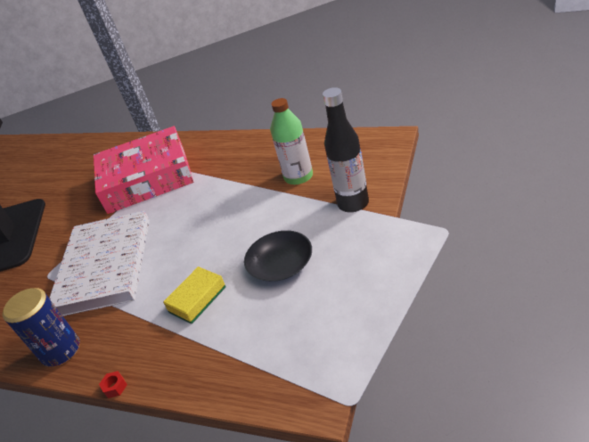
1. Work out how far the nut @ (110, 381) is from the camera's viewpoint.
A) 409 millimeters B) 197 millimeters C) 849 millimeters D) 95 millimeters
C) 849 millimeters
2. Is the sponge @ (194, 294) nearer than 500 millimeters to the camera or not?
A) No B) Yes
A) No
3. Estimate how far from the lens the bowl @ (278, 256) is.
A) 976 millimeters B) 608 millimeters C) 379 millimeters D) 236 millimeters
A) 976 millimeters
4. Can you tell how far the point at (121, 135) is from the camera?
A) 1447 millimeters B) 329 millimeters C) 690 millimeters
A) 1447 millimeters
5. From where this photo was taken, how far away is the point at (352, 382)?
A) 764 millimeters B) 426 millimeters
A) 764 millimeters
